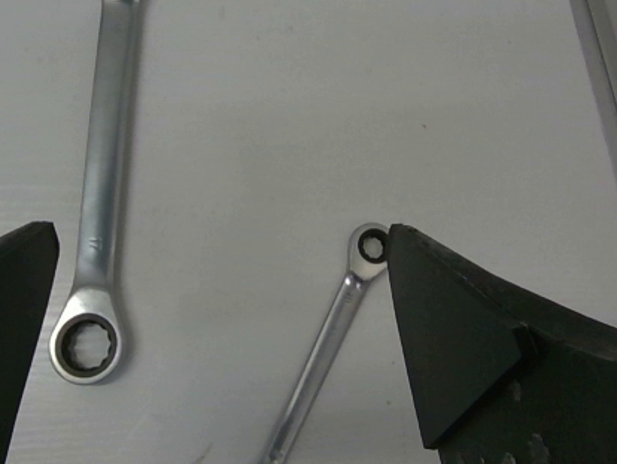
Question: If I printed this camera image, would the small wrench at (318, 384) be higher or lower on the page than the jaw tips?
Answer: Lower

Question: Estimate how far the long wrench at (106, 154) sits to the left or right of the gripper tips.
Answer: Left 5.9 cm

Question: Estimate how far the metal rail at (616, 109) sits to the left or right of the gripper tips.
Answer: Right 22.9 cm

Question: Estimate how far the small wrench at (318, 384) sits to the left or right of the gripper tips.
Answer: Right 3.9 cm

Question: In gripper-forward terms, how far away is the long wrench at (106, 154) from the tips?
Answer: 10.1 cm

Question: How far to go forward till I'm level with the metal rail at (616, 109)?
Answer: 16.8 cm

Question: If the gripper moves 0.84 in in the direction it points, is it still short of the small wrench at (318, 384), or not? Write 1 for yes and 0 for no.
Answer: 0

